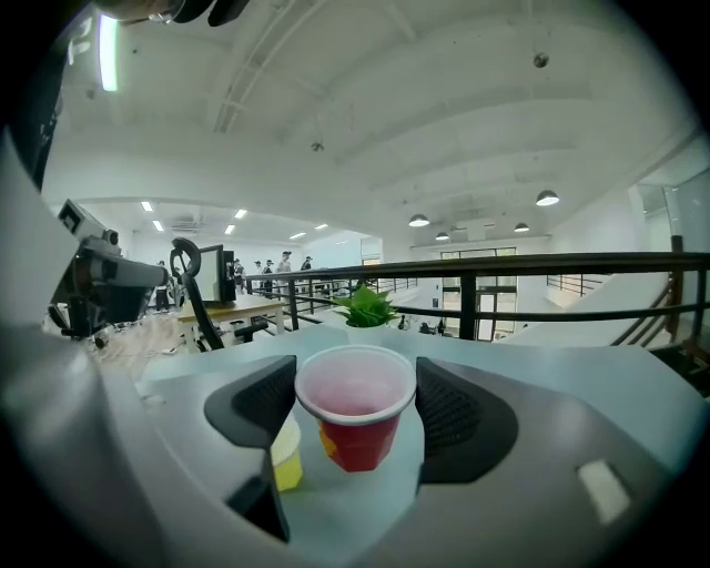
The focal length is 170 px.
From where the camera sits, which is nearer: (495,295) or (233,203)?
(233,203)

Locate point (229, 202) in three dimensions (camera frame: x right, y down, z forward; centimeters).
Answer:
(-219.3, -127.7, 234.7)

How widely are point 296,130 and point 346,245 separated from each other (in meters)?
4.178

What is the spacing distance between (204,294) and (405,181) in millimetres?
4918

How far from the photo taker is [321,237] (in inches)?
259.73

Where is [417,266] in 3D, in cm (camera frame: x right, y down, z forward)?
(28.1, -4.4, 74.1)

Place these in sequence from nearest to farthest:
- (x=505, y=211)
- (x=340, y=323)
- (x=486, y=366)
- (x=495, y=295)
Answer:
(x=486, y=366)
(x=340, y=323)
(x=505, y=211)
(x=495, y=295)

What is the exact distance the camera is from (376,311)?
1.351 ft

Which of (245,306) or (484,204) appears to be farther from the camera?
(484,204)

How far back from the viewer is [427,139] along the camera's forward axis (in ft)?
9.062

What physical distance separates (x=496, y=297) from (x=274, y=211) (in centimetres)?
798.9

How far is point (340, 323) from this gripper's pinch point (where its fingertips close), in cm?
68.7

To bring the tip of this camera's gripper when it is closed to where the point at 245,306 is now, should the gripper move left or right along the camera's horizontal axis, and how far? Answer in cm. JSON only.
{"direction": "left", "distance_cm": 87.1}

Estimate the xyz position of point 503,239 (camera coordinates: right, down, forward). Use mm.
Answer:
(5072, -1293, 4635)

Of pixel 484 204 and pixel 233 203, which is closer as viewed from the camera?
pixel 233 203

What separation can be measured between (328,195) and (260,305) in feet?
11.237

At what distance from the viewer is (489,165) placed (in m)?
3.132

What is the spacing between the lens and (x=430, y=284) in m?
6.972

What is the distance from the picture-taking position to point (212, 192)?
207.0 cm

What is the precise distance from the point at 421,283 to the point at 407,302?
49.81 inches

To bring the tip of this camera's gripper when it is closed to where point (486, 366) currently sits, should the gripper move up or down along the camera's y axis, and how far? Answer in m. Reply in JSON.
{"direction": "down", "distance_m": 0.163}

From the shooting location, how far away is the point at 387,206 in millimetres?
5599

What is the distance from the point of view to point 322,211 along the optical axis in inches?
152.60

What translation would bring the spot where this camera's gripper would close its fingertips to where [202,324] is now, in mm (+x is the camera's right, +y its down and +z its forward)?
(-528, 115, 344)

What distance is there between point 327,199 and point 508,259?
4014 mm

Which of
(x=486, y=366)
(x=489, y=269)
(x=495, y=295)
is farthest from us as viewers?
(x=495, y=295)

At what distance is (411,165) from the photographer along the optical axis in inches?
145.03
